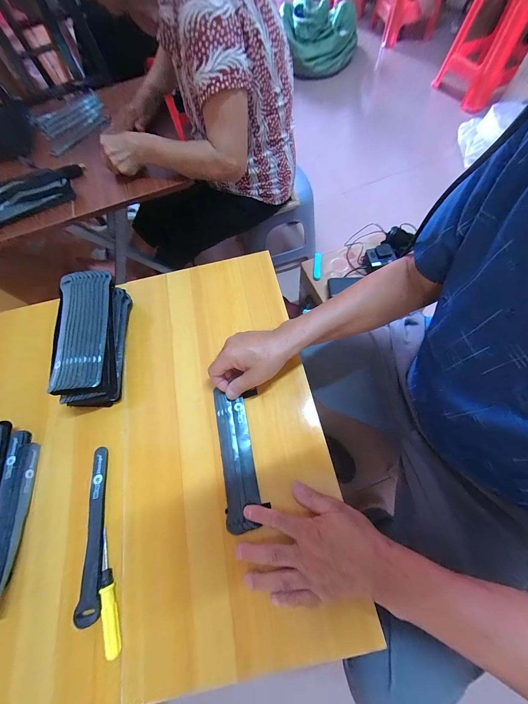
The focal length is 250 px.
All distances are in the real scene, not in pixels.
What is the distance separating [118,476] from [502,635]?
44.9cm

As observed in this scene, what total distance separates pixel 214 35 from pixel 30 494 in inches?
30.58

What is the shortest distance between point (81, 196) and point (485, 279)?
82.0 centimetres

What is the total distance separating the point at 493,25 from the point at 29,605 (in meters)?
2.901

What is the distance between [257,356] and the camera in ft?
1.159

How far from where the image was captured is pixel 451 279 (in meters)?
0.291

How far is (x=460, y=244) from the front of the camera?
10.57 inches

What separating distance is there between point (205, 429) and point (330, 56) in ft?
8.178

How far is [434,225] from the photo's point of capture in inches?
11.94

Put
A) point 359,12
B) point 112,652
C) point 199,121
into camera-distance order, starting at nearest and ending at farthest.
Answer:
point 112,652, point 199,121, point 359,12

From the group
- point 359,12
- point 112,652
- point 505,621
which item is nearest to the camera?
point 505,621

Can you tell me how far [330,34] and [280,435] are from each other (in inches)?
100.77

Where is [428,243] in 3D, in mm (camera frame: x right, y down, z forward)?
(204, -135, 315)

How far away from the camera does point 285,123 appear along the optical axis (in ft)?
2.083

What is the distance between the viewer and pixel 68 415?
0.415m

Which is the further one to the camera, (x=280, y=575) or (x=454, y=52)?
(x=454, y=52)

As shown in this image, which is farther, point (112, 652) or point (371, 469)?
point (371, 469)

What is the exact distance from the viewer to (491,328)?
0.250m

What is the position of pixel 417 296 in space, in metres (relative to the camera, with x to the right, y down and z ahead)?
(0.220, -0.080, 0.364)

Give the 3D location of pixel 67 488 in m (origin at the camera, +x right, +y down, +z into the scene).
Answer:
(-0.288, 0.200, 0.373)

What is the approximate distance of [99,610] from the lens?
1.007ft

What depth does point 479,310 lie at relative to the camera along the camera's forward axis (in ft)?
0.852

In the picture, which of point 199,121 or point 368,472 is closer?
point 199,121
